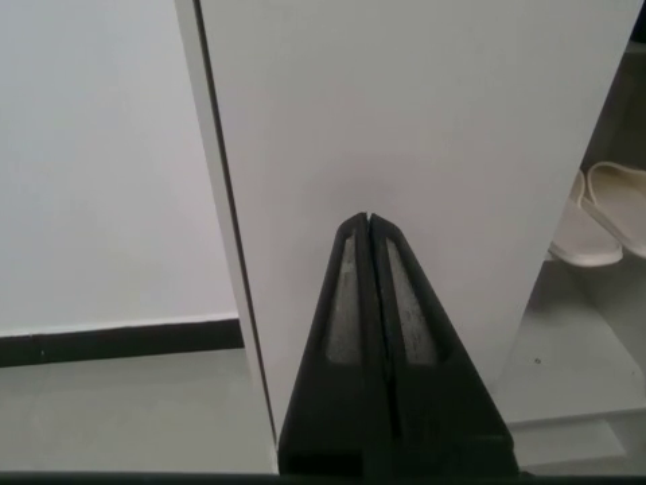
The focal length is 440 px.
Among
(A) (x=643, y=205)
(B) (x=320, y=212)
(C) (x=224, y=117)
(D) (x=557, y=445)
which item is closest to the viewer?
(C) (x=224, y=117)

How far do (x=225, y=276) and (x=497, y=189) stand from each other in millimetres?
453

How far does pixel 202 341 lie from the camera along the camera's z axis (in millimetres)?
716

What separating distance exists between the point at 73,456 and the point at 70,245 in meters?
0.295

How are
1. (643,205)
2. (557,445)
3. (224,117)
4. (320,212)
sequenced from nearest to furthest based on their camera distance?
(224,117) < (320,212) < (643,205) < (557,445)

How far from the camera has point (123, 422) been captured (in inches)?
25.75

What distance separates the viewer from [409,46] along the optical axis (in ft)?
0.752

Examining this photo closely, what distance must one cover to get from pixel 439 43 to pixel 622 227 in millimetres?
321

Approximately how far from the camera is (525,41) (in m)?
0.235

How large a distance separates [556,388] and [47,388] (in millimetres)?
735

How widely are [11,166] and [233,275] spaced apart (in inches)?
15.51

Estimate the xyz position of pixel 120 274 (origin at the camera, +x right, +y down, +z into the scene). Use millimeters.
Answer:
(-287, 45, 637)

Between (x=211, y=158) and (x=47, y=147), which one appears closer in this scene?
(x=211, y=158)

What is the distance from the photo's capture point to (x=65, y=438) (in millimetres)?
640

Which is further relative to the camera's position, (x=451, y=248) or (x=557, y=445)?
(x=557, y=445)

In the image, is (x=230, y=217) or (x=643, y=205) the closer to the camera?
(x=230, y=217)

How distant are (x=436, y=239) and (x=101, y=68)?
39.4 cm

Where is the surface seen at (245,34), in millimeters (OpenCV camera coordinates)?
(-37, -101, 217)

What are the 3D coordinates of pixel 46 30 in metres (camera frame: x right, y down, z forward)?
(-0.274, -0.210, 0.447)

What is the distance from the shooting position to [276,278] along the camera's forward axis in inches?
12.37

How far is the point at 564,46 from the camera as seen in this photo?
0.239 metres

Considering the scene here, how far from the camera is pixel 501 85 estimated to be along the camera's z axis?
9.77 inches

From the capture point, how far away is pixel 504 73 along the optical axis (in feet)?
0.800
